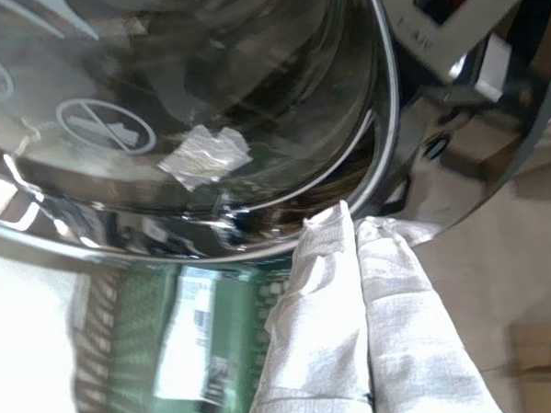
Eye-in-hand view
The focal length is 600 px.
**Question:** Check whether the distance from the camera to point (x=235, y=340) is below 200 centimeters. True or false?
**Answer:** True

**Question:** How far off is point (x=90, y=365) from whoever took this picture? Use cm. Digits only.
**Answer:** 86.0

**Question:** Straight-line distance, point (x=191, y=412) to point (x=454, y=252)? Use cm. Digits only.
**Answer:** 65.4

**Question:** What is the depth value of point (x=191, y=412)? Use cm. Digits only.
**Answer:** 88.5

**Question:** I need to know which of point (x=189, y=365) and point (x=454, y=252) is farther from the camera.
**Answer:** point (x=454, y=252)

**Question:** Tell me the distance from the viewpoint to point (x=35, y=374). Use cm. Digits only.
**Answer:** 82.2

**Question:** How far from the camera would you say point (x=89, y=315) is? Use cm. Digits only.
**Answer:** 88.1

